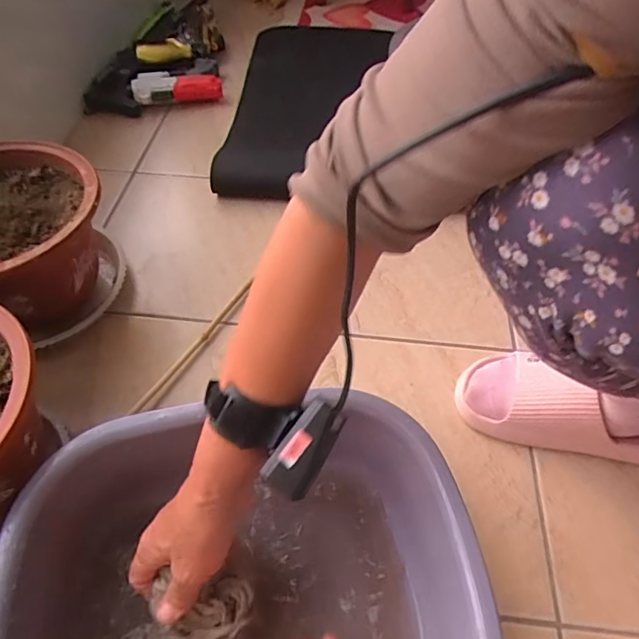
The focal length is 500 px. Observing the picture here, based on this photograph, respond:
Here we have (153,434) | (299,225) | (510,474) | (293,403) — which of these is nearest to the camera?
(299,225)

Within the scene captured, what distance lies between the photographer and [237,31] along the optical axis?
3.647 ft

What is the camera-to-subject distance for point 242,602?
0.399 m

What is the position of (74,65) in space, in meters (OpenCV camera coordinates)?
(-0.524, -0.544, 1.067)

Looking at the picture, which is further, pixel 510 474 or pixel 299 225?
pixel 510 474

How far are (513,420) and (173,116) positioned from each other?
2.490ft

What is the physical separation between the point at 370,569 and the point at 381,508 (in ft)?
0.185

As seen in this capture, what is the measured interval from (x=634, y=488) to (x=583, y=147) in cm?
47.0

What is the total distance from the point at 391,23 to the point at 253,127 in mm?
549

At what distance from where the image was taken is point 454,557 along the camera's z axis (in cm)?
47.1

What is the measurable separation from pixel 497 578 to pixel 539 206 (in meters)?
0.402

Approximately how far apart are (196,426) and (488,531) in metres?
0.311

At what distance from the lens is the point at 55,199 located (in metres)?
0.611

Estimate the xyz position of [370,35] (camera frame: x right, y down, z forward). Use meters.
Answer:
(0.115, -0.640, 1.126)

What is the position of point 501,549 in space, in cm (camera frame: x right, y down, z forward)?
(18.0, 22.8, 49.4)

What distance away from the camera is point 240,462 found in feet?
1.158

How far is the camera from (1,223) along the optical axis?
0.567 meters

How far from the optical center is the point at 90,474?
430 millimetres

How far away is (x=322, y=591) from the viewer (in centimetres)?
45.8

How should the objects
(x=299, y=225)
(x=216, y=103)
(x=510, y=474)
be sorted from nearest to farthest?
1. (x=299, y=225)
2. (x=510, y=474)
3. (x=216, y=103)

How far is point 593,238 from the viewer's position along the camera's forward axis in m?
0.216

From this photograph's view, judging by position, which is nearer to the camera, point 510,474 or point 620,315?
point 620,315

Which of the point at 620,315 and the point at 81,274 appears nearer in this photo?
the point at 620,315
